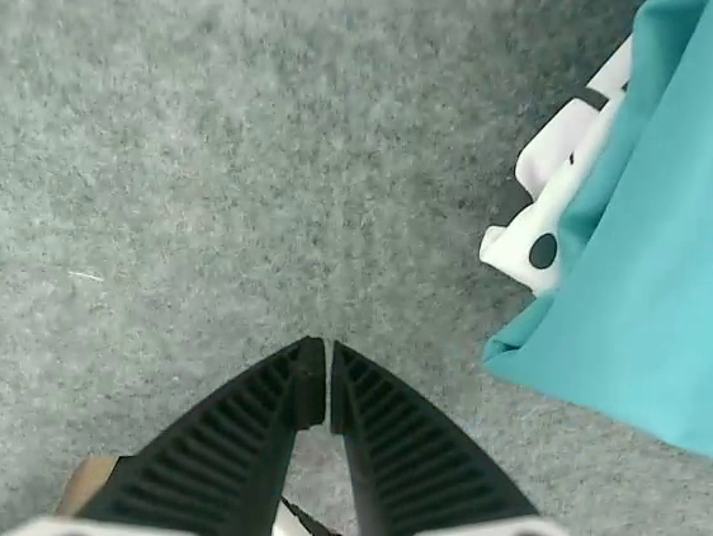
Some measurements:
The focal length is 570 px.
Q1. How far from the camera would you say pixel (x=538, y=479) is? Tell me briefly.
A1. The camera sees pixel (x=538, y=479) at a depth of 26.2 centimeters.

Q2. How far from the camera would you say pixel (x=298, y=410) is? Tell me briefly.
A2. The camera sees pixel (x=298, y=410) at a depth of 12.0 centimeters.

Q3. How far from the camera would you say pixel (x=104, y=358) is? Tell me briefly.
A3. The camera sees pixel (x=104, y=358) at a depth of 24.3 centimeters.

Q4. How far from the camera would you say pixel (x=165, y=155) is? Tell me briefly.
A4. The camera sees pixel (x=165, y=155) at a depth of 20.6 centimeters.

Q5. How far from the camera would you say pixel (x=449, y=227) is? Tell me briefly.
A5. The camera sees pixel (x=449, y=227) at a depth of 21.4 centimeters.

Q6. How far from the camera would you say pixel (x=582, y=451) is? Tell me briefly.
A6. The camera sees pixel (x=582, y=451) at a depth of 25.6 centimeters.

